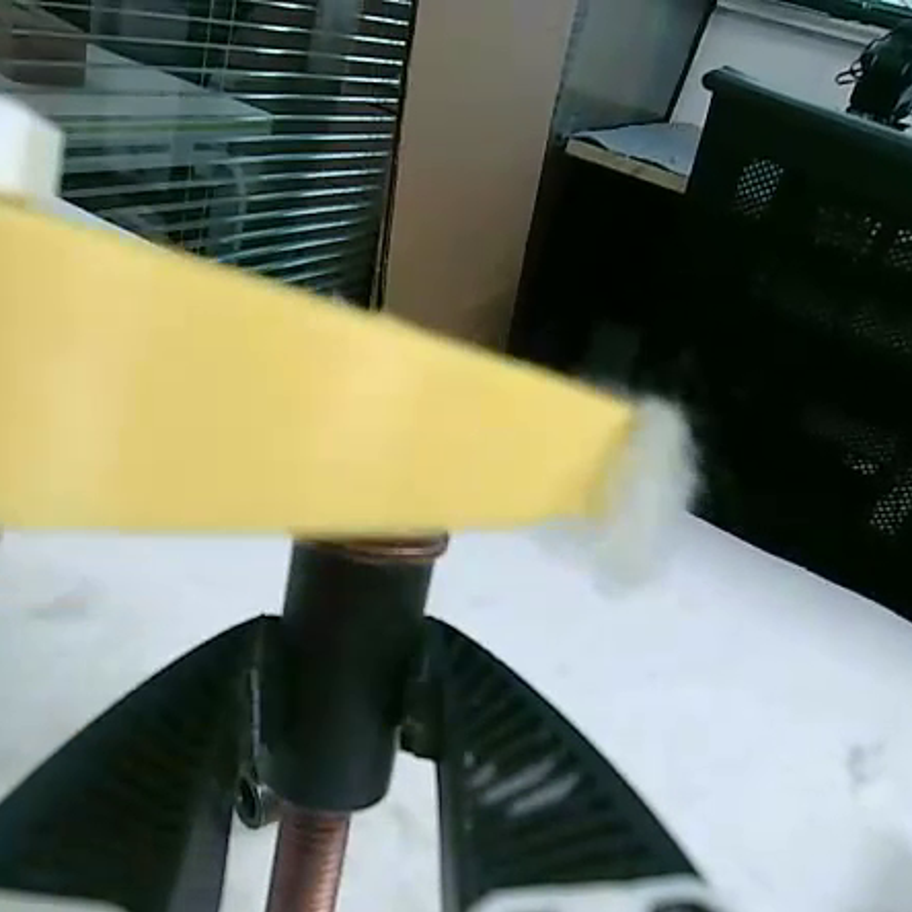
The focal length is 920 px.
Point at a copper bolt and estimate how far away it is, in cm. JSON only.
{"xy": [305, 904], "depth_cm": 13.7}
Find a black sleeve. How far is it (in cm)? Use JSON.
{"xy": [339, 701], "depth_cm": 12.5}
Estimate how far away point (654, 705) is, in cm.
33.2
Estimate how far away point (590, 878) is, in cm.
8.4
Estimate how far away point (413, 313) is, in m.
1.259
